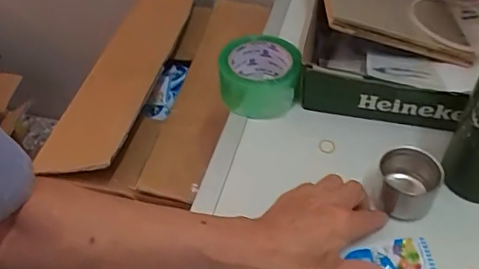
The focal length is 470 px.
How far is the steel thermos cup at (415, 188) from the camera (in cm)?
48.7
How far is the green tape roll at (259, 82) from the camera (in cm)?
60.8
